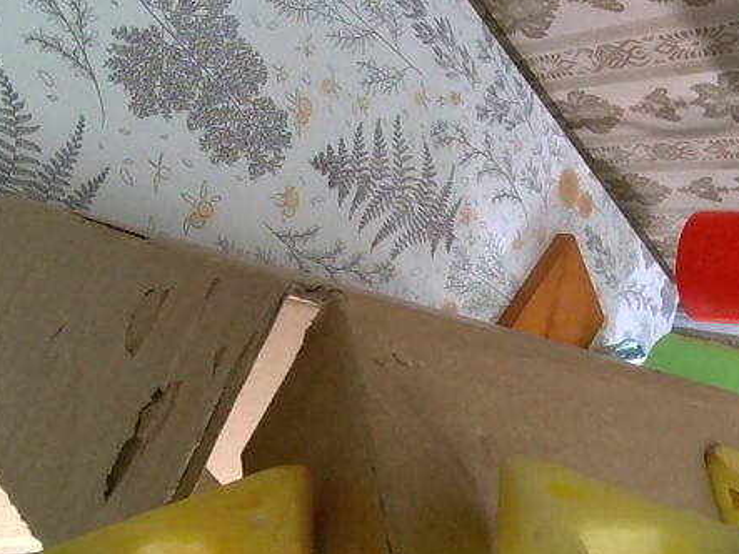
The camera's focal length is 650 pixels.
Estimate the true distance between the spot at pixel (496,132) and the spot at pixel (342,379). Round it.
Just about 49 centimeters.
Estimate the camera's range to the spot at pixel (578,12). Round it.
The camera is 50 centimeters from the spot at pixel (578,12).
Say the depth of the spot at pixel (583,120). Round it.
63 centimeters, roughly.
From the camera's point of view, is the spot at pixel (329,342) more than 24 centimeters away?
Nope.
